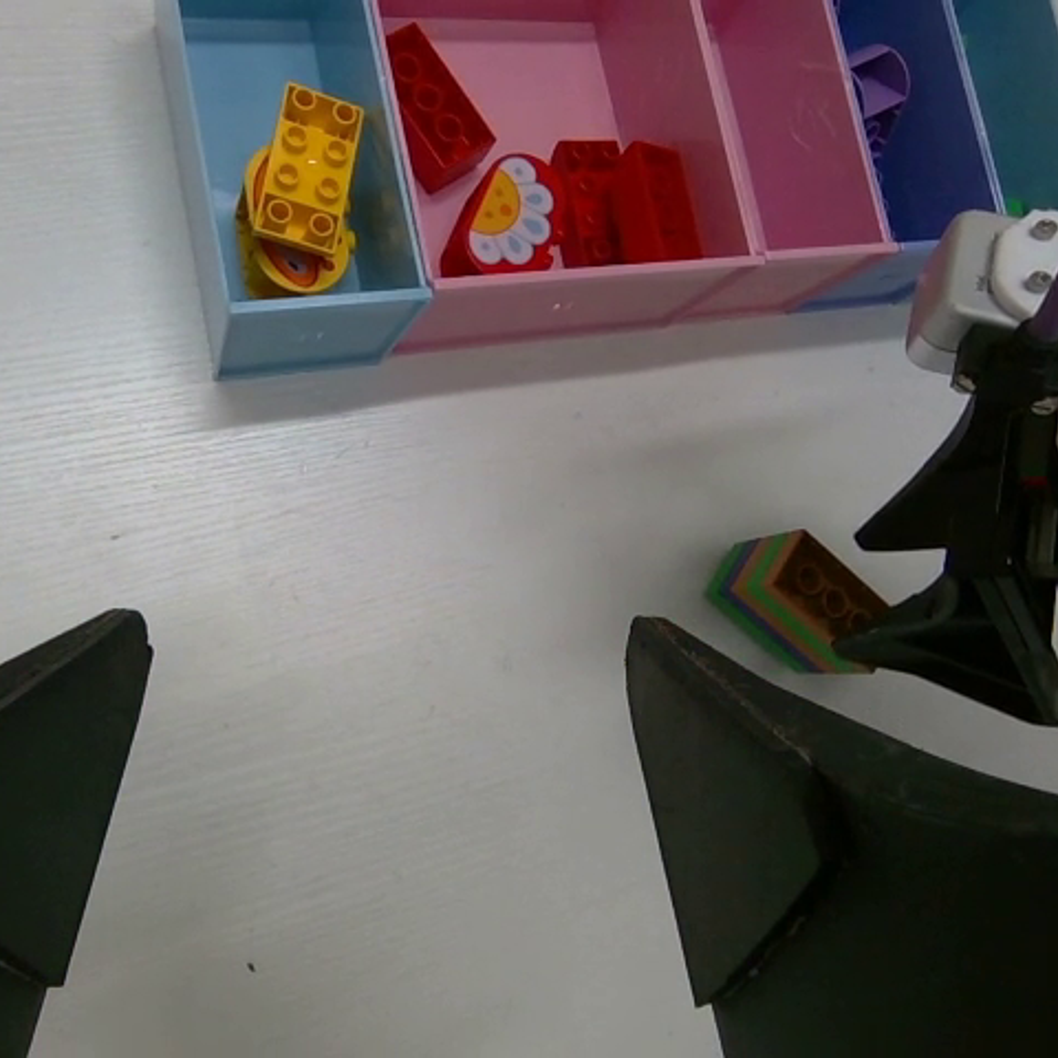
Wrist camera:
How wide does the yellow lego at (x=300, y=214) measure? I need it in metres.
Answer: around 0.032 metres
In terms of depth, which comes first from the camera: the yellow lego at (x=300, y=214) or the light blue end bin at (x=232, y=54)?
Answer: the yellow lego
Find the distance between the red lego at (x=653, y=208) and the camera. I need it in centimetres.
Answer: around 38.0 centimetres
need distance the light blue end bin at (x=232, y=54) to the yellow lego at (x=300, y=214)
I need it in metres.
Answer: around 0.112 metres
